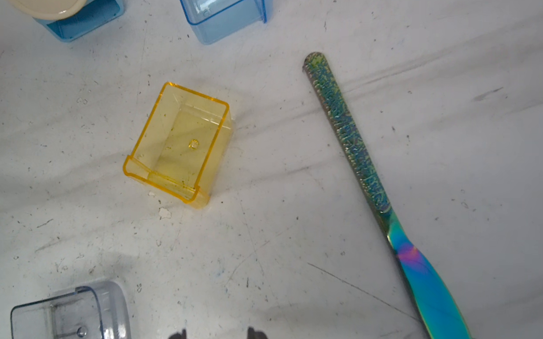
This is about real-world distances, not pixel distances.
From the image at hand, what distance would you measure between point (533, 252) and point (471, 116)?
77 mm

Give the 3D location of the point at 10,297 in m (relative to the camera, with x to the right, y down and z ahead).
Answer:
(-0.183, 0.084, 0.176)

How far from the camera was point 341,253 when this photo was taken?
0.19 meters

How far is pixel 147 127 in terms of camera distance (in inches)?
6.58

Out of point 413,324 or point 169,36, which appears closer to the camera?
point 413,324

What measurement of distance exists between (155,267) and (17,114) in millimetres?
159

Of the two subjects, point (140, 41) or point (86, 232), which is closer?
point (86, 232)

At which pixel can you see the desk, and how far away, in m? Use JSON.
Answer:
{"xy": [309, 282], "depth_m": 0.183}

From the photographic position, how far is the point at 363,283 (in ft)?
0.60

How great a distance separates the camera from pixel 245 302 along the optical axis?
18.0cm

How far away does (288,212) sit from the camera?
0.19m

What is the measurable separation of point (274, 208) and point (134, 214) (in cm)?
9.5

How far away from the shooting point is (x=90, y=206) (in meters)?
0.19

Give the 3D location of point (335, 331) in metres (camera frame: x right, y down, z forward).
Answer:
(0.035, 0.088, 0.179)

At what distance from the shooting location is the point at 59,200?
0.620 feet

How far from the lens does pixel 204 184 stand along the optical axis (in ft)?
0.56

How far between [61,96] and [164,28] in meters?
0.09
